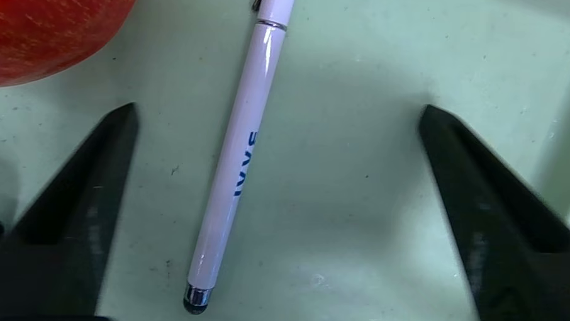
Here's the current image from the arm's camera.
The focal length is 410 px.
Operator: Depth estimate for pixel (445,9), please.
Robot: It's roughly 13.5 centimeters from the lens.
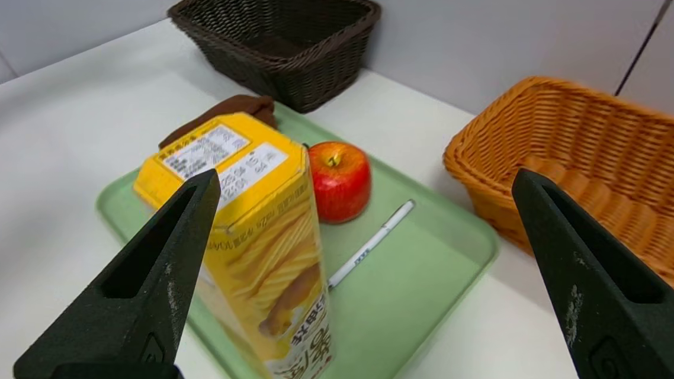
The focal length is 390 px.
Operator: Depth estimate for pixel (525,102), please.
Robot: It's roughly 41.7 centimeters from the lens.
